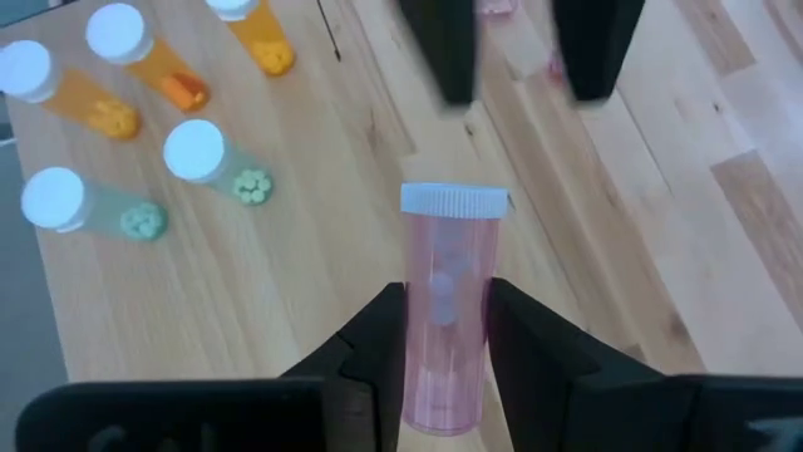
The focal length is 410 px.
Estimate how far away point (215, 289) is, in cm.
22.0
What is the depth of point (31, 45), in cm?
17.9
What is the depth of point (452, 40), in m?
0.086
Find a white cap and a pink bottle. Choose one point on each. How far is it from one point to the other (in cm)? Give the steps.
White cap: at (118, 33), depth ≈ 17.8 cm
Pink bottle: at (456, 212), depth ≈ 8.8 cm
Offset across the image ≈ 16.1 cm
Depth offset = 17.8 − 8.8 = 9.0 cm
Total distance = √(offset across the image² + depth offset²) = √(16.1² + 9.0²) = 18.4 cm
